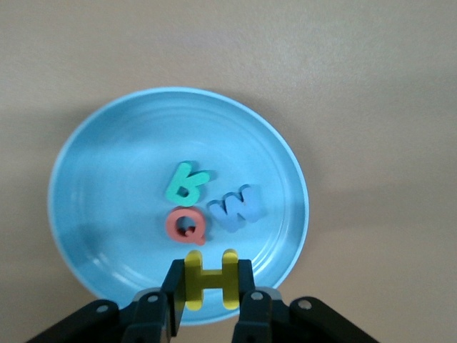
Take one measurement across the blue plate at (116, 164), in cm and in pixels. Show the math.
Physical size ≈ 19.3 cm
Edge pixels: (49, 209), (303, 176)
Size in pixels = √((303 − 49)² + (209 − 176)²) = 256 px
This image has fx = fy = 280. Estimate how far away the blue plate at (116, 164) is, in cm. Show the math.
Distance from the camera = focal length × physical size ÷ size in pixels = 280 × 19.3 ÷ 256 = 21.1 cm
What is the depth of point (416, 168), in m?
0.231
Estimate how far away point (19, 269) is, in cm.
25.1
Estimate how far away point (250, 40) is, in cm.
20.3
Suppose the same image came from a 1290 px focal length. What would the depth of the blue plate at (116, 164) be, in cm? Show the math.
Distance from the camera = focal length × physical size ÷ size in pixels = 1290 × 19.3 ÷ 256 = 97.3 cm
